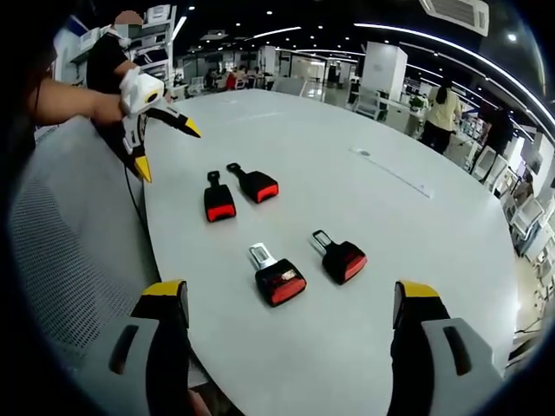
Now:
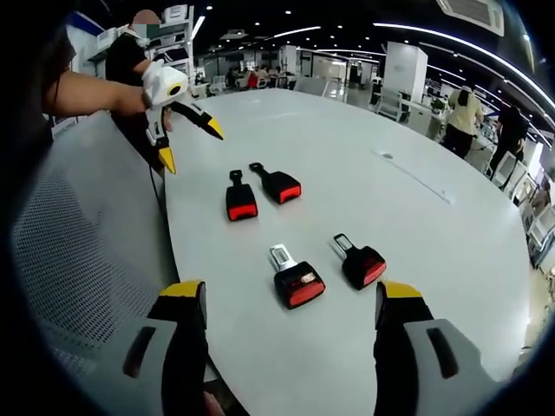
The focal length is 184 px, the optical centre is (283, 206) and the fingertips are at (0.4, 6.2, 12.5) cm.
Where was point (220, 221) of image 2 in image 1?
[199, 222]
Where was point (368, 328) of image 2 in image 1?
[352, 323]
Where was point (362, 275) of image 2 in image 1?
[342, 270]
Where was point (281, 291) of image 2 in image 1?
[263, 289]
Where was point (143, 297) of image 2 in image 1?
[126, 299]
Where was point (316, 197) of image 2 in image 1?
[294, 194]
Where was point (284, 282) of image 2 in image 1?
[265, 280]
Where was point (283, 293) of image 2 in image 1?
[265, 291]
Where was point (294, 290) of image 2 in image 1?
[275, 287]
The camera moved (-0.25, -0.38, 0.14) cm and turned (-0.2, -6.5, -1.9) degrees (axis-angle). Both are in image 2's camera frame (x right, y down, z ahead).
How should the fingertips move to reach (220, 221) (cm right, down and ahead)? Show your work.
Match in image 1: (199, 222)
Lens distortion: small
Corrected for the turn = (199, 222) rotated by (0.2, 6.5, 1.9) degrees = (223, 218)
Shift in x = 223 − 220 = 3 px, too small to triangulate
Depth by eye ≈ 30.2 cm
Right of the camera ≈ -10.8 cm
Down from the camera ≈ 2.5 cm
From the fingertips = (right, down, depth) − fingertips = (-10.8, 2.5, 30.2) − (0.4, 6.2, 12.5) = (-11.2, -3.7, 17.7) cm
Between the fingers? no
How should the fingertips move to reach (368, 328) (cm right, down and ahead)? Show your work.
Match in image 1: (352, 323)
Lens distortion: too large to triangulate
Depth by eye ≈ 17.4 cm
Right of the camera ≈ 10.4 cm
Down from the camera ≈ 15.0 cm
From the fingertips = (right, down, depth) − fingertips = (10.4, 15.0, 17.4) − (0.4, 6.2, 12.5) = (10.0, 8.8, 4.9) cm
Between the fingers? no
